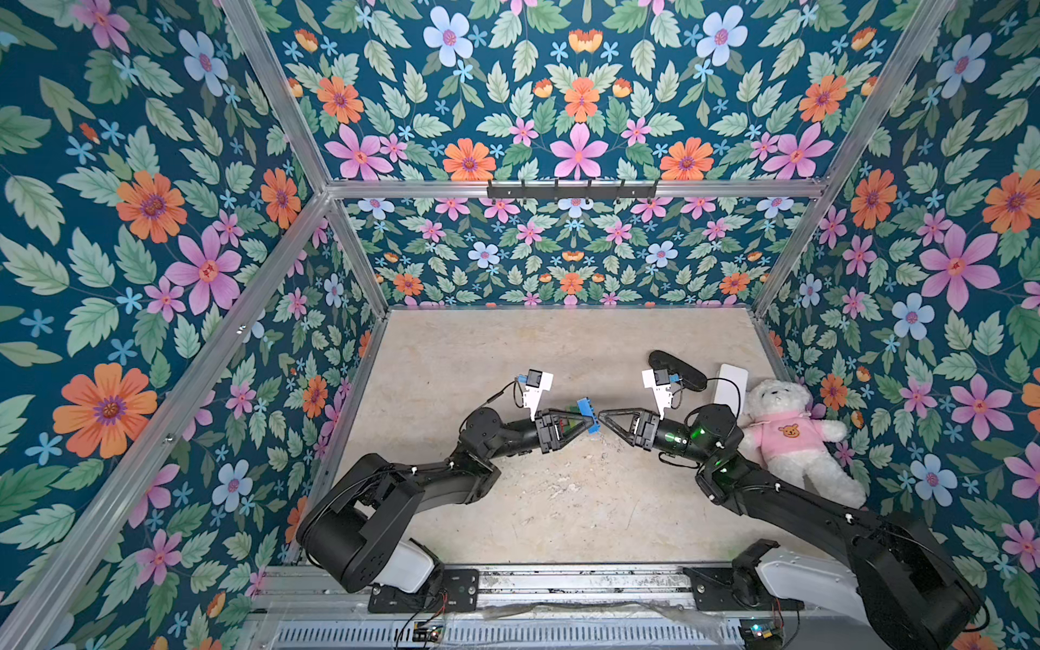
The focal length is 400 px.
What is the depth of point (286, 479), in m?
0.85
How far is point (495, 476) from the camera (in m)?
0.69
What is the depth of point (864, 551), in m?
0.43
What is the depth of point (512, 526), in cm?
83.0
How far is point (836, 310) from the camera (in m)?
0.95
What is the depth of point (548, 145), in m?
0.88
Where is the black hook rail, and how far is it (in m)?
(524, 192), 0.937 m
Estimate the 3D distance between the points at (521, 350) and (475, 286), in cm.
25.2
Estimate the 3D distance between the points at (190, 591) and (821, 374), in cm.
134.2
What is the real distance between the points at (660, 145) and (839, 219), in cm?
46.2
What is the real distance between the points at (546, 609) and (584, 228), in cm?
86.6
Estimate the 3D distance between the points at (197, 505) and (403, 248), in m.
0.71
